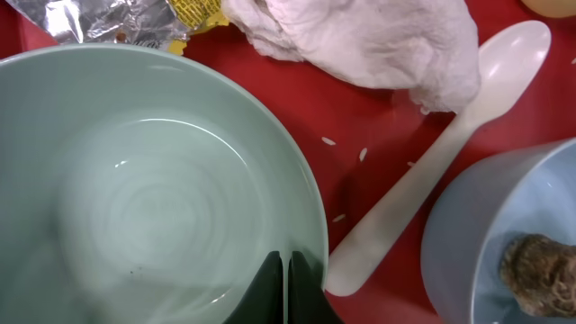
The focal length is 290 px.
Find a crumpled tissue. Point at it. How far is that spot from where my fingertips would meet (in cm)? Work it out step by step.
Where the fingertips would meet: at (285, 266), depth: about 9.5 cm
Crumpled tissue: at (361, 36), depth: about 11.4 cm
Forward = object depth - fingertip depth = 11.4 - 9.5 = 1.9 cm
Right of the fingertips: about 3.0 cm
Down from the fingertips: about -8.3 cm
Distance = sqrt(forward^2 + right^2 + down^2) = sqrt(1.9^2 + 3.0^2 + (-8.3)^2) = 9.0 cm
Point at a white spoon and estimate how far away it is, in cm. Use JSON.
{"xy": [450, 154], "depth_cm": 13.5}
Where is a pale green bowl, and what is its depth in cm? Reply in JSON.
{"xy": [135, 180], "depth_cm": 11.9}
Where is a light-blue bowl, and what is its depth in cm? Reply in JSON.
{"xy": [467, 235], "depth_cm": 10.8}
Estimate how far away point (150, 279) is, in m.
0.124
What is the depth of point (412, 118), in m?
0.142
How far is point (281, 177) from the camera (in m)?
0.112
